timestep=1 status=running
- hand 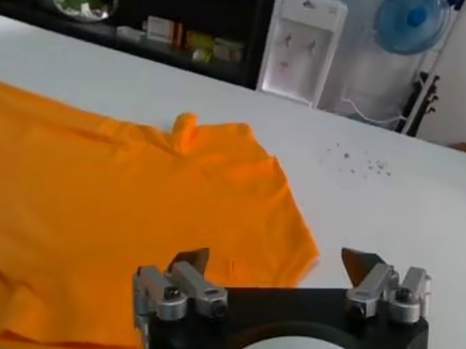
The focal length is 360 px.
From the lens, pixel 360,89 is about 1.853 m away.
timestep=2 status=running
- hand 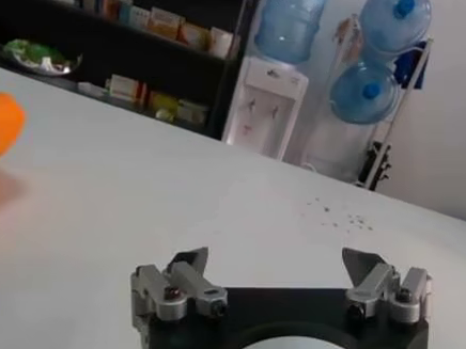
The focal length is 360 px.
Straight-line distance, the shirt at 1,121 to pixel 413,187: 1.997 m.
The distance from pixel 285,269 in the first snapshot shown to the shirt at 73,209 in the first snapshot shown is 0.217 m.
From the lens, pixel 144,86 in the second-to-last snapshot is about 0.620 m away.
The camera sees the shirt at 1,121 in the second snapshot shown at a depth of 0.329 m.
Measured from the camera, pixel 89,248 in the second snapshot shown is 0.327 m away.
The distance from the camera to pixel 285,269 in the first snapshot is 0.345 m.
